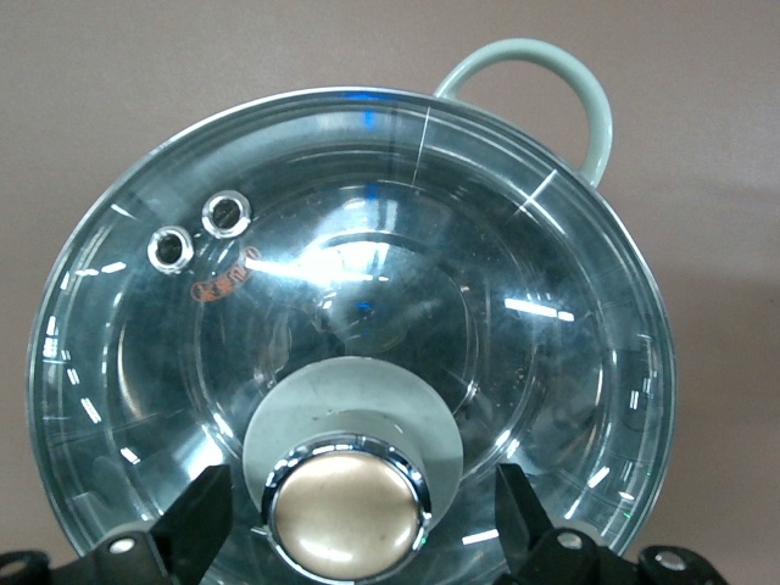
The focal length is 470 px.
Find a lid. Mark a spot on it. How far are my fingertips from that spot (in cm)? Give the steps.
Where the fingertips would meet: pixel (364, 476), depth ≈ 16.4 cm
Lid: pixel (310, 228), depth ≈ 17.9 cm
Ahead = object depth - fingertip depth = 17.9 - 16.4 = 1.5 cm
Right of the fingertips ≈ -2.1 cm
Down from the fingertips ≈ -8.9 cm
Straight-line distance = √(ahead² + right² + down²) = √(1.5² + (-2.1)² + (-8.9)²) = 9.3 cm
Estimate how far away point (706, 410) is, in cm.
33.2
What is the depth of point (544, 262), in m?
0.182
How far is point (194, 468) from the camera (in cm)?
19.1
